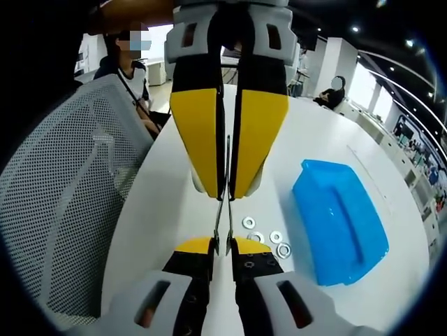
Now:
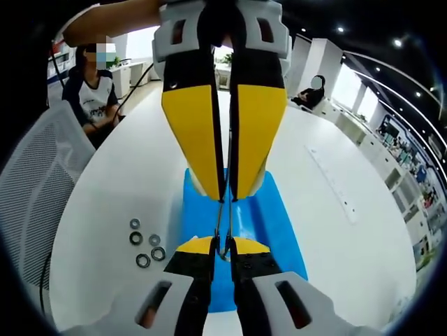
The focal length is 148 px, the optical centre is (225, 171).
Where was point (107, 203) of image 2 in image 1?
[200, 202]
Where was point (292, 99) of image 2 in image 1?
[314, 100]
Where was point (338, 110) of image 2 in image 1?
[356, 110]
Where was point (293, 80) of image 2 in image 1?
[311, 81]
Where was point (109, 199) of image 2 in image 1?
[201, 197]
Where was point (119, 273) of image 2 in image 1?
hidden
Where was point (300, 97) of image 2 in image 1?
[322, 97]
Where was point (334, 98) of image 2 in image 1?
[351, 98]
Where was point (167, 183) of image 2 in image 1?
[267, 177]
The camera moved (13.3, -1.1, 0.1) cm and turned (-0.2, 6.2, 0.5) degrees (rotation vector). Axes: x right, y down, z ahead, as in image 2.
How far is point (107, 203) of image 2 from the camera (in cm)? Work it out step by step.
Same point in image 1: (200, 202)
Lens distortion: too large to triangulate
Estimated depth ≈ 17.2 cm
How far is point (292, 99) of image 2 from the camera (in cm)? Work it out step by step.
Same point in image 1: (314, 100)
Lens distortion: too large to triangulate
Estimated depth ≈ 192.5 cm
